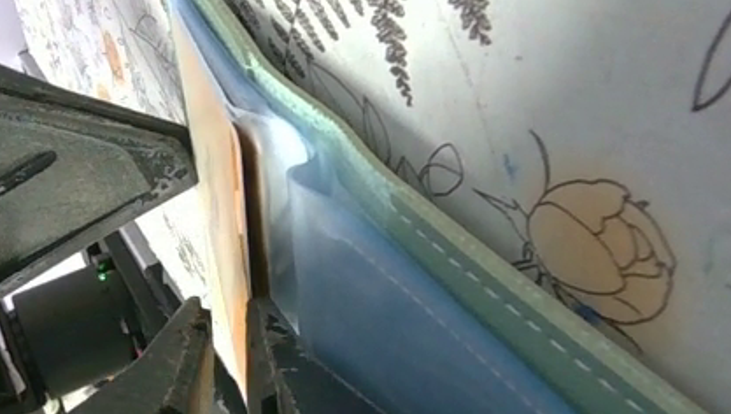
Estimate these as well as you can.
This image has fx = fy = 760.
Question: the depth at the spot at pixel (363, 142) in m?
Answer: 0.118 m

Question: Distance of the spot at pixel (656, 13) from the lens in m?
Answer: 0.066 m

Question: ok so the spot at pixel (631, 71) and the spot at pixel (344, 285), which one is further away from the camera in this shot
Answer: The spot at pixel (344, 285)

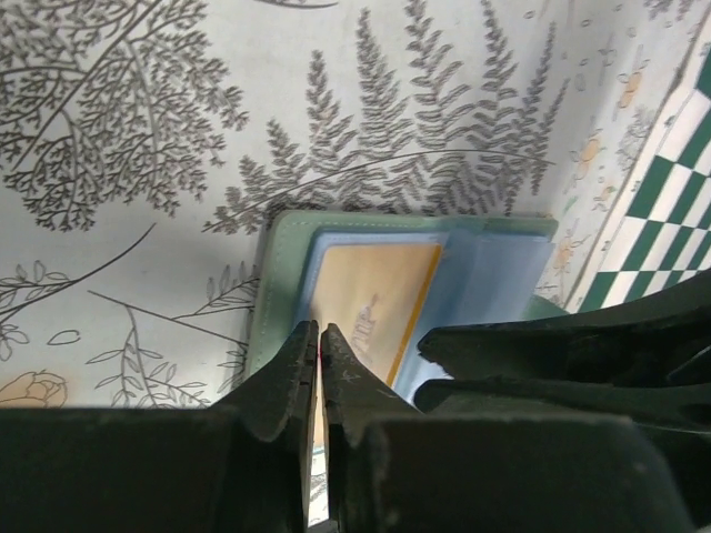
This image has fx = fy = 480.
Question: the depth at the spot at pixel (192, 448) in m?
Answer: 0.033 m

Question: Distance of the spot at pixel (60, 369) from the lens in m?
Answer: 0.114 m

Question: ok so the spot at pixel (282, 271) and the spot at pixel (92, 142), which one is further away from the camera in this shot
Answer: The spot at pixel (282, 271)

